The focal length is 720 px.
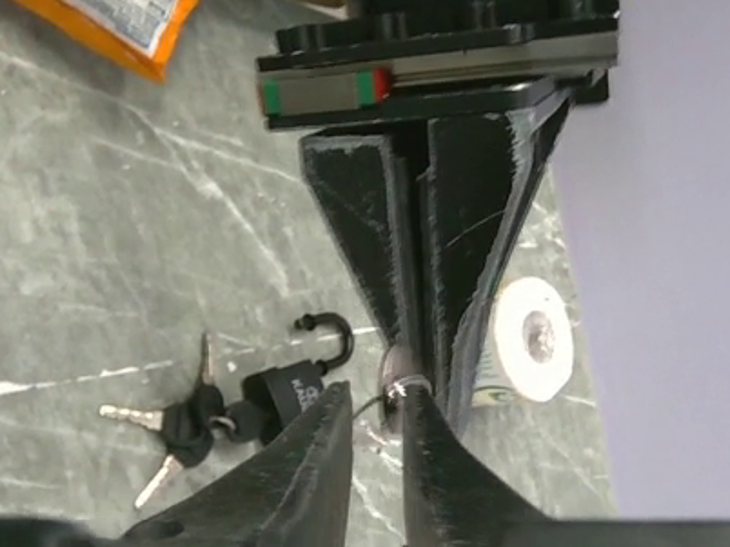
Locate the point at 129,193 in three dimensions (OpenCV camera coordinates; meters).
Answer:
(-0.146, -0.049, 0.454)

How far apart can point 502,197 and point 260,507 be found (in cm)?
9.2

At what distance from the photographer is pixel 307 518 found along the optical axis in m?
0.09

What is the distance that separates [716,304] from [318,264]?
1.336ft

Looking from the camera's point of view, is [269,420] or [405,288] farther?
[269,420]

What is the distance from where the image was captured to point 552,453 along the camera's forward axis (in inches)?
27.84

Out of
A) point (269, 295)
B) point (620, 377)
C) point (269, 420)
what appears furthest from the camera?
point (620, 377)

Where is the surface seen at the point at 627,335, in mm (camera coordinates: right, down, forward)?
(283, 67, 754)

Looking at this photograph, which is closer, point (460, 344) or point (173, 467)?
point (460, 344)

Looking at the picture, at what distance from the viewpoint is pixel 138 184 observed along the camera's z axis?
0.46 metres

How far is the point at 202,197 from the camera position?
49.0cm

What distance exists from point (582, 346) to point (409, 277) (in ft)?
2.16

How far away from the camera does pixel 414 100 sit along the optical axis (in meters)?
0.15

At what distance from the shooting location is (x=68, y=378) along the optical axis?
0.41 metres

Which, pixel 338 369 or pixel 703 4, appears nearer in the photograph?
pixel 338 369

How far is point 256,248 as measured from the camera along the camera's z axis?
511mm

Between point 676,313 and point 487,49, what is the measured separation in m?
0.65

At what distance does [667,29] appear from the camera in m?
0.71

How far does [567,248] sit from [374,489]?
1.280ft

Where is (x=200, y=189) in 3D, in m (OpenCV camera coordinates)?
(-0.110, -0.056, 0.490)

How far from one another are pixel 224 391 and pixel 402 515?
18.5cm

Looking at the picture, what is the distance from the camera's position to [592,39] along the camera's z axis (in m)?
0.14

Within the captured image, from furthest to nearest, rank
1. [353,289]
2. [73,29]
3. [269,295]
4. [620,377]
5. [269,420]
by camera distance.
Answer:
[620,377], [353,289], [269,295], [269,420], [73,29]
